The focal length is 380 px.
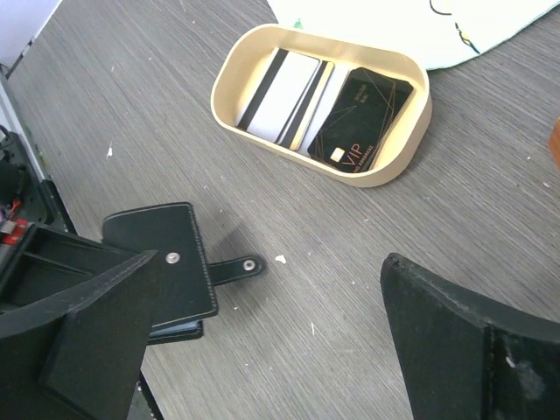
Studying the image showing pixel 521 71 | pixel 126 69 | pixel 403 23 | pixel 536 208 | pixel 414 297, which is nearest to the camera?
pixel 414 297

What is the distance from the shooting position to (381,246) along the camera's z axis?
0.295m

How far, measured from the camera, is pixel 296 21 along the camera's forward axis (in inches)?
14.81

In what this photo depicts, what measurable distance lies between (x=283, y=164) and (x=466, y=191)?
15.5 cm

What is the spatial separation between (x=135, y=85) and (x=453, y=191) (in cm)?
39.4

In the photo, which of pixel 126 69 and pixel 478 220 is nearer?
pixel 478 220

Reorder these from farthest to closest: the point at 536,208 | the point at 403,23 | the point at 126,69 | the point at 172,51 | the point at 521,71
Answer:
the point at 126,69 > the point at 172,51 > the point at 403,23 > the point at 521,71 > the point at 536,208

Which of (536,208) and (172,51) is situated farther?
(172,51)

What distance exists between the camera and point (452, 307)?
0.089 metres

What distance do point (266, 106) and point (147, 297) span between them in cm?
26.1

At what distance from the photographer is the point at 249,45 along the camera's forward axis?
356mm

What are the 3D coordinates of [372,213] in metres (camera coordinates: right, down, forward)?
(0.074, 0.003, 0.305)

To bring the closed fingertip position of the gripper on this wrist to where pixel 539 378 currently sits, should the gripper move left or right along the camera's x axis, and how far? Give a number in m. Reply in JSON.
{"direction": "right", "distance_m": 0.046}

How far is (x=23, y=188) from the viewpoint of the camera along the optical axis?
52.1cm

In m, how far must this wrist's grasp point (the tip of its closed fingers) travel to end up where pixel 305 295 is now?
0.177

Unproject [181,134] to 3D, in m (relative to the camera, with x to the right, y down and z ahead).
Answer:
(-0.109, -0.084, 0.421)

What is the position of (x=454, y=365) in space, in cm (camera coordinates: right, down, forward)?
(4.1, 3.7, 8.9)

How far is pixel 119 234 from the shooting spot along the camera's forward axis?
0.958ft

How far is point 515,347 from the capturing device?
0.066m

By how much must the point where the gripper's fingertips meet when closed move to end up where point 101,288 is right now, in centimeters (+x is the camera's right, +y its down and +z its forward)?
(-4.4, 0.2, -4.7)

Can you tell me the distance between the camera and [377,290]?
0.291 m

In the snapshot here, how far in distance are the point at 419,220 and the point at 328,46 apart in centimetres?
16.7

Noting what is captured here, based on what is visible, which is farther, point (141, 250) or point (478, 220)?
point (141, 250)

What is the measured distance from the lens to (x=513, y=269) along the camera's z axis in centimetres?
25.3

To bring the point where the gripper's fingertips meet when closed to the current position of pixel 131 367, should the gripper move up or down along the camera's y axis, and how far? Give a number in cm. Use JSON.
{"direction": "down", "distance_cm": 3.0}

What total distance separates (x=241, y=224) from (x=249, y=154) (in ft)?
0.228

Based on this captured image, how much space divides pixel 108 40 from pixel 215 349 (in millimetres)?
443
